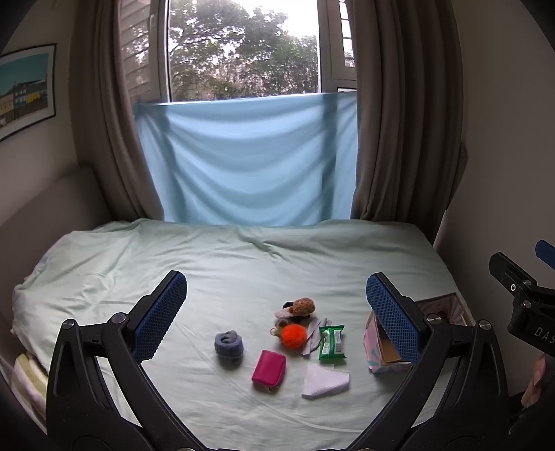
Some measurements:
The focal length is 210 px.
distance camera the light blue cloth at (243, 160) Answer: I'd say 111.6 cm.
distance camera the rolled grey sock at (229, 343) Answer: I'd say 47.4 cm.
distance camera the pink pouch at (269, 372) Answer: I'd say 42.7 cm.
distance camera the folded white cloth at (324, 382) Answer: I'd say 41.3 cm.
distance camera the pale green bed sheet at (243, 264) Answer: I'd say 82.9 cm.
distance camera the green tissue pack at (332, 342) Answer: I'd say 49.4 cm.
